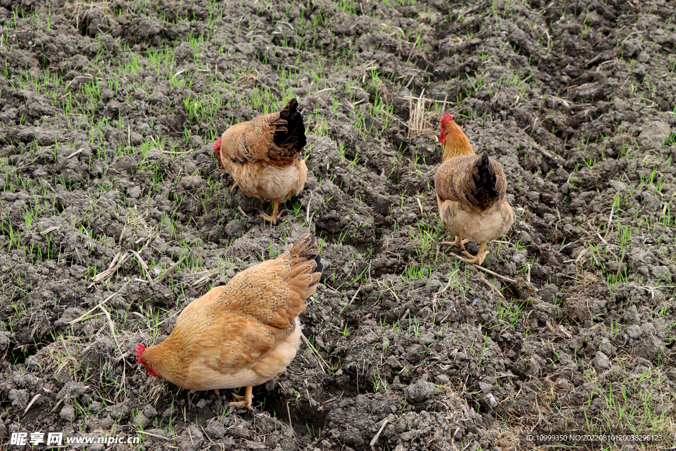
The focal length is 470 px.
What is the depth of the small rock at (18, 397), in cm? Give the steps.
Endpoints: (8, 396), (29, 396)
Physical size ≈ 14.9 cm
Apparent size = 29 - 8 = 21 px
Distance from the camera = focal length * physical size / apparent size = 470 * 14.9 / 21 = 333.5 cm
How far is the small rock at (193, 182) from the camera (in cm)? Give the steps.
Endpoints: (180, 182), (203, 180)
Physical size ≈ 24.5 cm
Apparent size = sqrt((203 - 180)^2 + (182 - 180)^2) = 23 px
Distance from the camera = focal length * physical size / apparent size = 470 * 24.5 / 23 = 500.7 cm
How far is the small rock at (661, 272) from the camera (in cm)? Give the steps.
Endpoints: (651, 273), (671, 273)
Physical size ≈ 18.0 cm
Apparent size = 671 - 651 = 20 px
Distance from the camera = focal length * physical size / apparent size = 470 * 18.0 / 20 = 423.0 cm
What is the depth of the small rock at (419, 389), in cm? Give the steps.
Endpoints: (408, 398), (434, 384)
Physical size ≈ 23.1 cm
Apparent size = sqrt((434 - 408)^2 + (398 - 384)^2) = 30 px
Distance from the camera = focal length * physical size / apparent size = 470 * 23.1 / 30 = 361.9 cm
